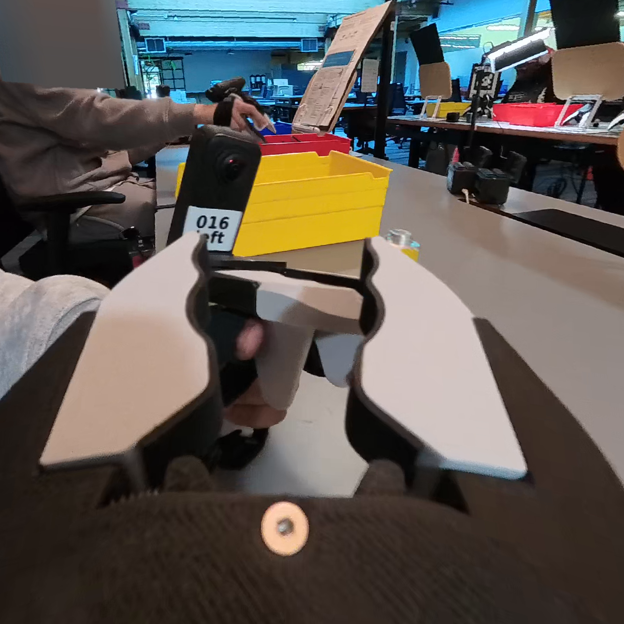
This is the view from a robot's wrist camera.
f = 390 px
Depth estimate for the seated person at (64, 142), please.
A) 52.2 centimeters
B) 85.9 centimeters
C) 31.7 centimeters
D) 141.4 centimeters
B
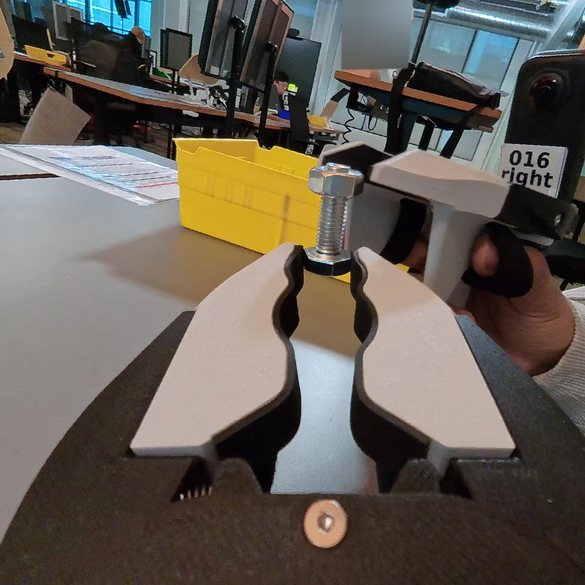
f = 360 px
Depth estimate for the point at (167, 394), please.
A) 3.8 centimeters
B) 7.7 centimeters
B
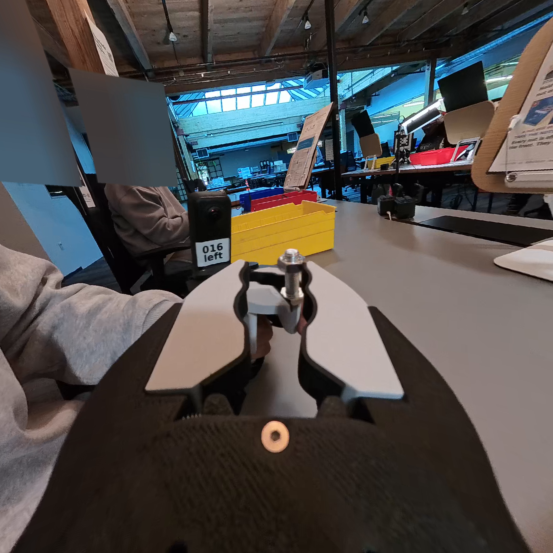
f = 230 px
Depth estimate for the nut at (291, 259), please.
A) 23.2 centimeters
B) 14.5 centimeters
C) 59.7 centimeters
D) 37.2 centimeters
B
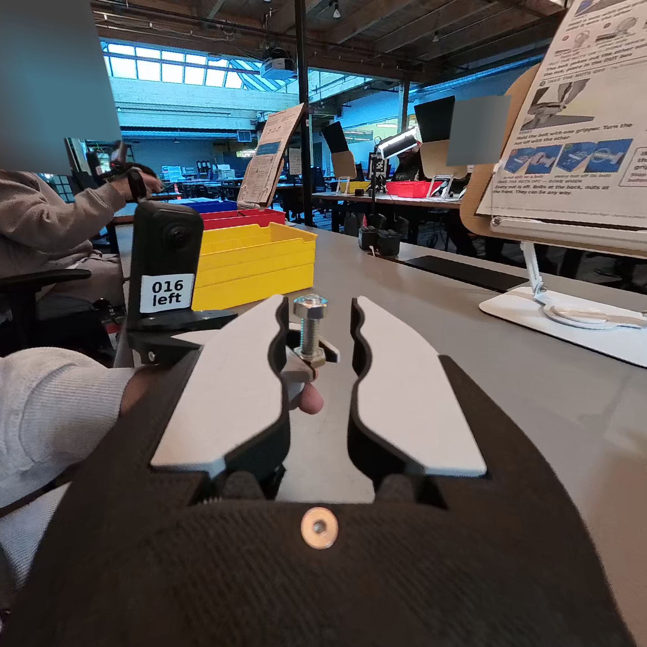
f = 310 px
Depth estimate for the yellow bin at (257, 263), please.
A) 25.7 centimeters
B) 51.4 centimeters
B
